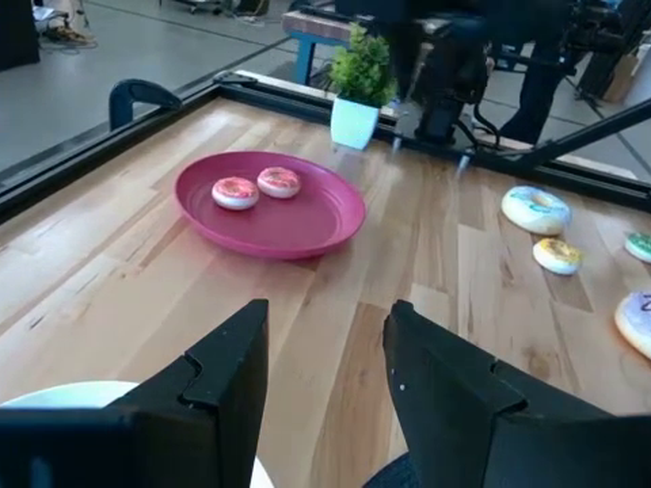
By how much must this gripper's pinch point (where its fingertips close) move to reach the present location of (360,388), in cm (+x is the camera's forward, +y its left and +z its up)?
(20.0, -2.1, -8.1)

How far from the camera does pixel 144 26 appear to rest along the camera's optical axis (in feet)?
16.396

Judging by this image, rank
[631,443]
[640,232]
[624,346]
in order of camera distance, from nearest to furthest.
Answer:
[631,443] → [624,346] → [640,232]

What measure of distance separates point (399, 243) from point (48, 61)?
410.4cm

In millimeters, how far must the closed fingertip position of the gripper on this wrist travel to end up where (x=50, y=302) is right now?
291

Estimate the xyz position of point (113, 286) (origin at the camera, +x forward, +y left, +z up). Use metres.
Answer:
(0.339, 0.170, -0.034)

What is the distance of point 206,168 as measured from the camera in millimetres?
482

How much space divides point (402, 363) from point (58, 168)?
469 mm

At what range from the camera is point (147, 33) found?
473.9cm

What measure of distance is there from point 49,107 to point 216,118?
108.20 inches

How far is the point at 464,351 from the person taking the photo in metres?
0.080

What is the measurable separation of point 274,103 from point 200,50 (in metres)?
4.378

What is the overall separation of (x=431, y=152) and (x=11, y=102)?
308.8 cm

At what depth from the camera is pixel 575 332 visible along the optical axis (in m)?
0.413

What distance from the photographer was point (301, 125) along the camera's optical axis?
0.725 m

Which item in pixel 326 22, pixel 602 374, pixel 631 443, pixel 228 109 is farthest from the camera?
pixel 326 22

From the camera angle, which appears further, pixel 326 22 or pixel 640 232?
pixel 326 22

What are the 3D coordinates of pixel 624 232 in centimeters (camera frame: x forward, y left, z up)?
(61.9, -40.3, 1.5)

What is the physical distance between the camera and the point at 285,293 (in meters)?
0.376

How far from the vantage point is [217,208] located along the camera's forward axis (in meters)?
0.456

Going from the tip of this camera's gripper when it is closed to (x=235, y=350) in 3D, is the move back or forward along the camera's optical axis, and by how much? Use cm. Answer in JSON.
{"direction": "back", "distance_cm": 3.4}

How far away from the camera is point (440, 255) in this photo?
0.475m

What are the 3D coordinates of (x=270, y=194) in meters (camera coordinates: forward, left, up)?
(0.495, 0.063, 0.056)

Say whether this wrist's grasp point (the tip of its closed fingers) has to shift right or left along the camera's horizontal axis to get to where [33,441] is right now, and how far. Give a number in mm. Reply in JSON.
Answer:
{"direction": "left", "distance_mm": 26}

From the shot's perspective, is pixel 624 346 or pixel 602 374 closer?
pixel 602 374

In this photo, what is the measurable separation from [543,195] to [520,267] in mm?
147

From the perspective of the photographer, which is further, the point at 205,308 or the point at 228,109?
the point at 228,109
